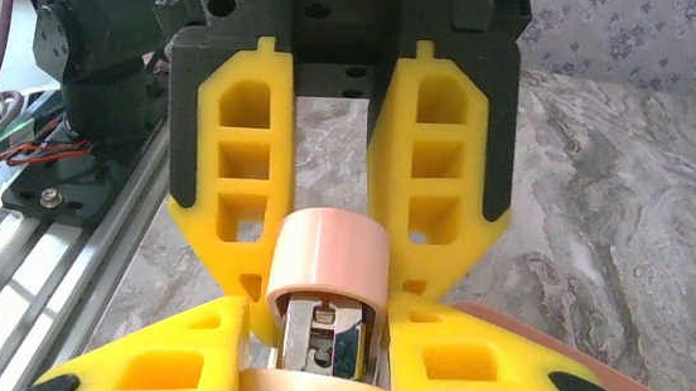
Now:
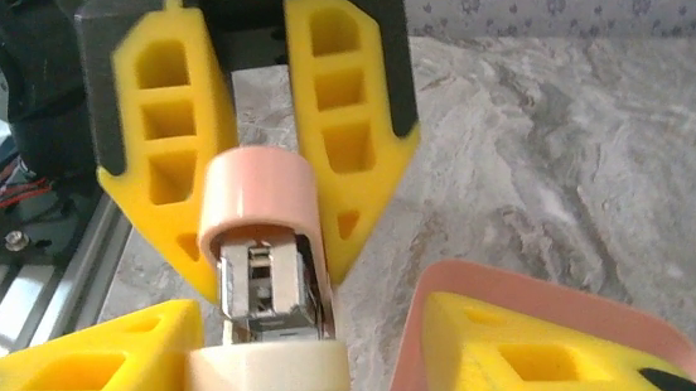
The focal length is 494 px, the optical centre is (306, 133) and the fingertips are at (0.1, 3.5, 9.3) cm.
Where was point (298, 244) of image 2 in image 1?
[363, 313]
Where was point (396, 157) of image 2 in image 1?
[479, 237]
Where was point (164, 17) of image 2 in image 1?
[255, 57]
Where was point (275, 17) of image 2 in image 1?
[359, 56]
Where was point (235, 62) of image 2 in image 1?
[302, 88]
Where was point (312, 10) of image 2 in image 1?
[423, 75]
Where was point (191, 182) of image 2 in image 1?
[257, 223]
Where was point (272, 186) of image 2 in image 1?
[349, 256]
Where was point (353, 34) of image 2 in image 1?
[460, 106]
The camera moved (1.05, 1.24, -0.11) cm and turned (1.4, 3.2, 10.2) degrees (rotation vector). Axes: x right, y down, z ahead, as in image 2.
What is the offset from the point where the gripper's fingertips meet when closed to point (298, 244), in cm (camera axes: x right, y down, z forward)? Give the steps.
Match in image 1: (363, 313)
Lens distortion: small
Without the rotation = (363, 313) rotated by (-1.4, -3.2, -10.2) degrees = (368, 315)
Parallax in y = 315 - 244 = 71 px
Pixels from centre = 315 - 133 = 182 px
Depth = (focal length * move down - pixels from centre * move ahead) / parallax = (494 * 1.24 - 182 * (-0.11)) / 71 = (612.56 - (-20.02)) / 71 = 632.58 / 71 = 8.9 cm
Right of the camera = (x - centre x) * depth / focal length = (298 - 306) * 8.9 / 494 = -0.1 cm
Down from the camera = (y - centre y) * depth / focal length = (244 - 133) * 8.9 / 494 = 2.0 cm
Offset = (right, down, depth) - fingertips = (-0.1, 2.0, 8.9) - (0.1, 3.5, 9.3) = (-0.2, -1.5, -0.4) cm
Would the fingertips close on that exact spot? maybe
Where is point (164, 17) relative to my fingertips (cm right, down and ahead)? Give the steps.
Match in image 1: (255, 57)
Lens distortion: small
Without the rotation = (255, 57) rotated by (-1.4, -3.2, -10.2) degrees = (216, 81)
Parallax in y = 81 - 17 = 64 px
Pixels from centre = 81 - 133 = -52 px
Depth = (focal length * move down - pixels from centre * move ahead) / parallax = (494 * 1.24 - (-52) * (-0.11)) / 64 = (612.56 - 5.72) / 64 = 606.84 / 64 = 9.5 cm
Right of the camera = (x - centre x) * depth / focal length = (164 - 306) * 9.5 / 494 = -2.7 cm
Down from the camera = (y - centre y) * depth / focal length = (17 - 133) * 9.5 / 494 = -2.2 cm
Offset = (right, down, depth) - fingertips = (-2.7, -2.2, 9.5) - (0.1, 3.5, 9.3) = (-2.8, -5.7, 0.2) cm
Would the fingertips close on that exact spot? no
